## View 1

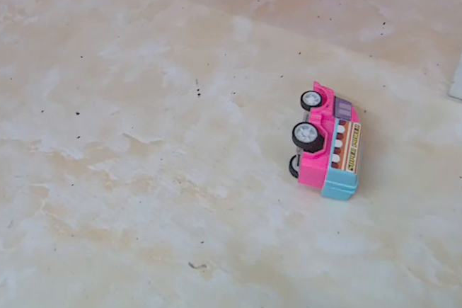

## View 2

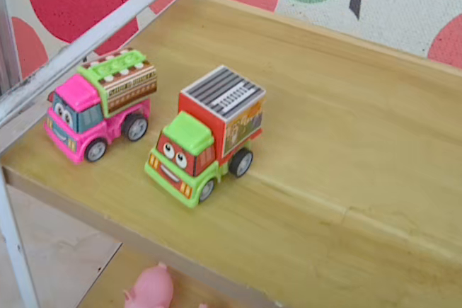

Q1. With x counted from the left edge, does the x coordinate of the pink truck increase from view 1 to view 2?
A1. No.

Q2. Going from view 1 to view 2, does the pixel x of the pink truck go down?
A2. Yes.

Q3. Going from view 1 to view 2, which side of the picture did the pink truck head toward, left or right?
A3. Left.

